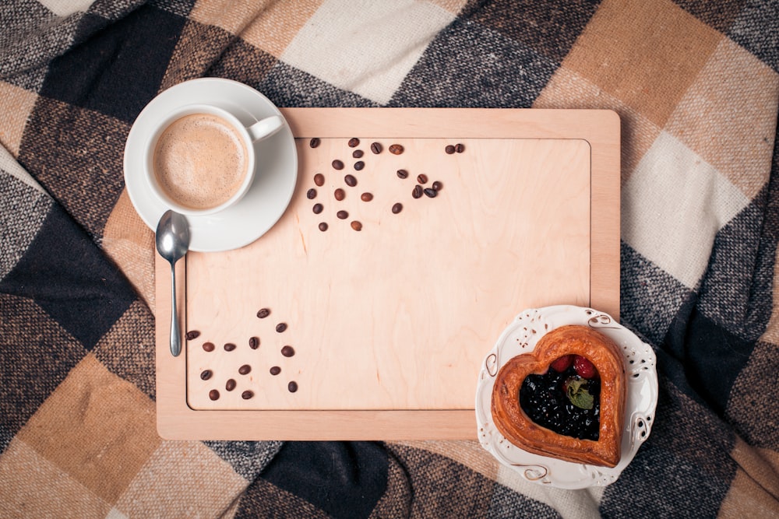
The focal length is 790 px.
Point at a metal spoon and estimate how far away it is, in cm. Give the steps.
Pixel: (172, 254)
Opposite edges: (172, 212), (175, 355)
Size in pixels = √((175 − 172)² + (355 − 212)²) = 143 px
Real size ≈ 12.2 cm
Depth = focal length × real size ÷ size in pixels = 790 × 12.2 ÷ 143 = 67.4 cm
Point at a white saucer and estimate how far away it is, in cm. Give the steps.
Pixel: (633, 403)
Opposite edges: (512, 468), (624, 327)
Size in pixels = √((624 − 512)² + (468 − 327)²) = 180 px
Real size ≈ 15.7 cm
Depth = focal length × real size ÷ size in pixels = 790 × 15.7 ÷ 180 = 68.9 cm
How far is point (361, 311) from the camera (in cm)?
70.5
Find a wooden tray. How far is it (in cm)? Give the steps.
Pixel: (393, 276)
Opposite edges: (160, 413), (618, 142)
Size in pixels = √((618 − 160)² + (413 − 142)²) = 532 px
Real size ≈ 47.4 cm
Depth = focal length × real size ÷ size in pixels = 790 × 47.4 ÷ 532 = 70.4 cm
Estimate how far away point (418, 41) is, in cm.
74.3
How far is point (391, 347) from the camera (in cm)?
70.6
